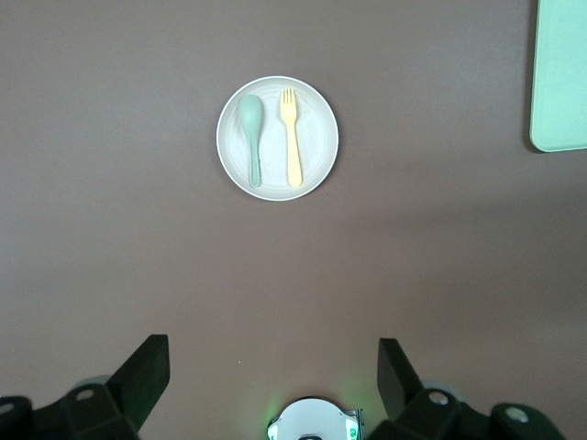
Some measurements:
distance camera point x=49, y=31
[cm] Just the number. 56.6
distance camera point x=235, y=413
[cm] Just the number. 74.1
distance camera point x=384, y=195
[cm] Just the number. 62.0
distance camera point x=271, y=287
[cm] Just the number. 66.7
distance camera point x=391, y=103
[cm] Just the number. 58.2
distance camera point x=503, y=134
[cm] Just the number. 58.9
